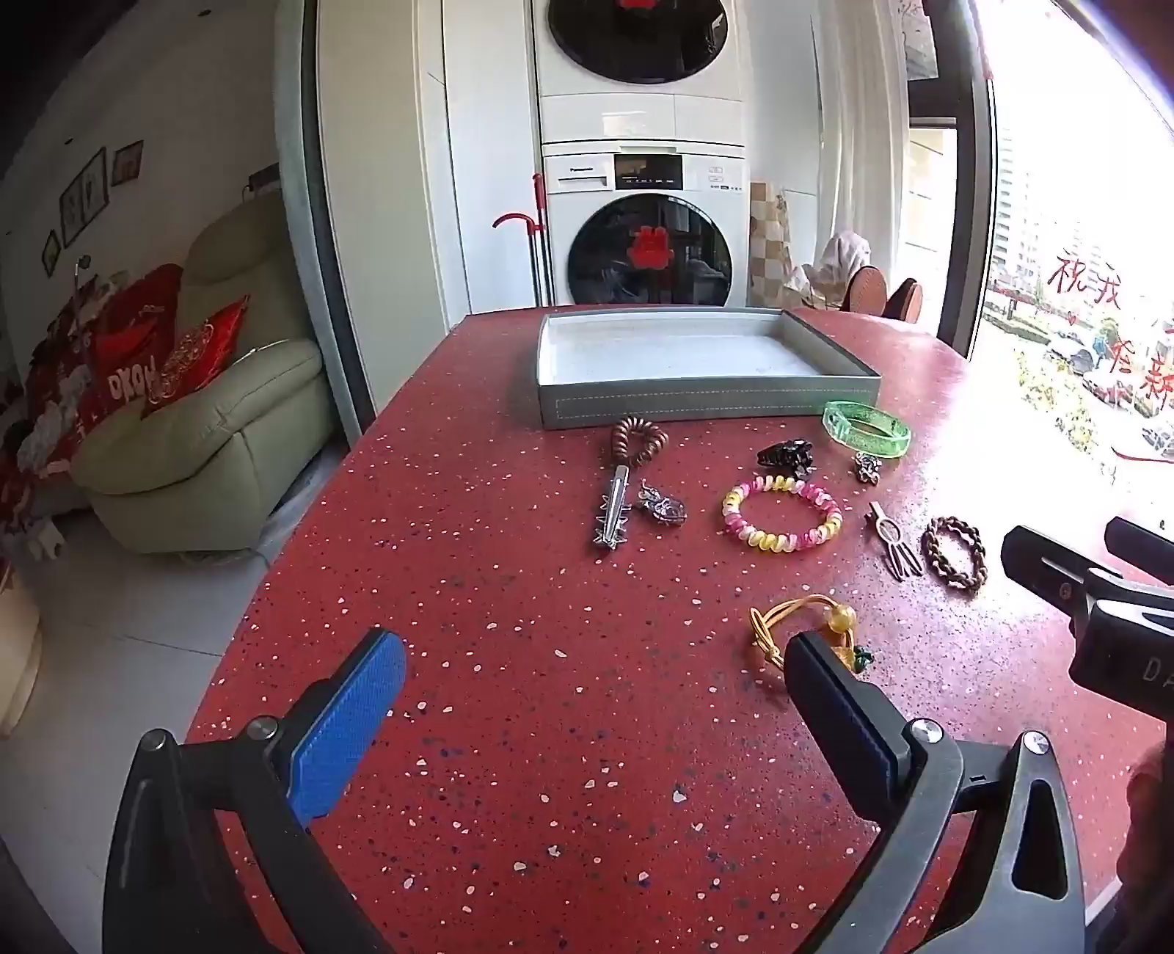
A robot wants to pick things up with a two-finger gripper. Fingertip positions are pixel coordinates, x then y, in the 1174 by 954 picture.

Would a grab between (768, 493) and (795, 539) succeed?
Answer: No

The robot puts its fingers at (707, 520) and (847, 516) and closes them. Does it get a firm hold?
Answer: Yes

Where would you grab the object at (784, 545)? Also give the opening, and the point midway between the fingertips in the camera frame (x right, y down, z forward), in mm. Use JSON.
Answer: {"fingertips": [[709, 496], [854, 536]], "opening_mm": 90, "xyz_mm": [108, 8, 243]}

